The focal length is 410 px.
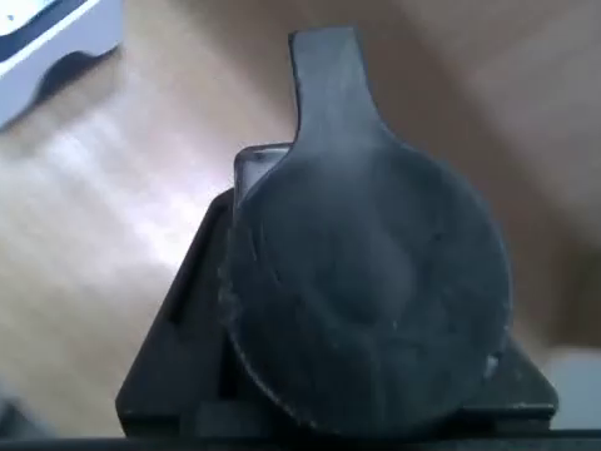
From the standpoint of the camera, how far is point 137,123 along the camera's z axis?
27.4cm

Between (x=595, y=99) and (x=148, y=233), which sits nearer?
(x=148, y=233)

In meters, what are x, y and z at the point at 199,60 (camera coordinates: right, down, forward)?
(-0.076, -0.125, 0.303)

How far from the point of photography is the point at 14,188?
0.235 meters

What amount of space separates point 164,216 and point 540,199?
384mm

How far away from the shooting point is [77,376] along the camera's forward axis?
0.770 feet

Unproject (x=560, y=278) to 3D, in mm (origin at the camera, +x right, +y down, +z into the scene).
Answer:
(264, 54, 439)

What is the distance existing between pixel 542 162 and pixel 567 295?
0.138 m

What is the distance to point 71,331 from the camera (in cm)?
23.7

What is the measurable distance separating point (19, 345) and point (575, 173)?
1.636 feet

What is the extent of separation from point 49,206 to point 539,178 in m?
0.459

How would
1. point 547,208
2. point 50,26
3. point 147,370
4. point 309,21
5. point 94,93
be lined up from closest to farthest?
point 147,370 < point 50,26 < point 94,93 < point 309,21 < point 547,208

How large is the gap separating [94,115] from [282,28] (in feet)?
0.566

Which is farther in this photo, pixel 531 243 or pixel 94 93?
pixel 531 243

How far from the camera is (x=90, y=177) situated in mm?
255

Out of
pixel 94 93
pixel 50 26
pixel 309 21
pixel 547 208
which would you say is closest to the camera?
pixel 50 26

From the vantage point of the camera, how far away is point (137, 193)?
0.875ft

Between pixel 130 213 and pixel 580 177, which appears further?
pixel 580 177

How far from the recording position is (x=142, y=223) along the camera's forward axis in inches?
10.42

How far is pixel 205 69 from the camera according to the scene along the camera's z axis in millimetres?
304

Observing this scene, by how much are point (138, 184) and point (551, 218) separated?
1.357 ft

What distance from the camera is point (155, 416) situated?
0.063 meters

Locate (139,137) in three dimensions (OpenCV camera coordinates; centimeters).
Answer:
(-11.1, -6.1, 27.4)
